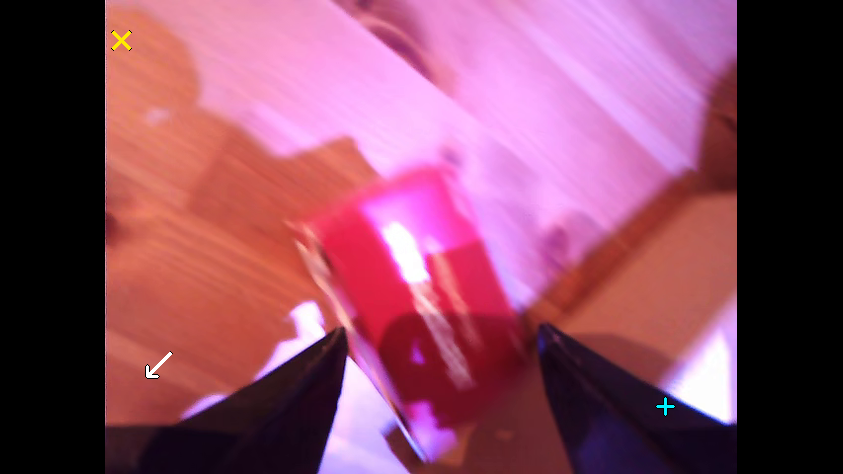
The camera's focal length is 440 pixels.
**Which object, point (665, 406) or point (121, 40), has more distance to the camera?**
Point (121, 40)

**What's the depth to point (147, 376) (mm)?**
145mm

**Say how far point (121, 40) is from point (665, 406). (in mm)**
174mm

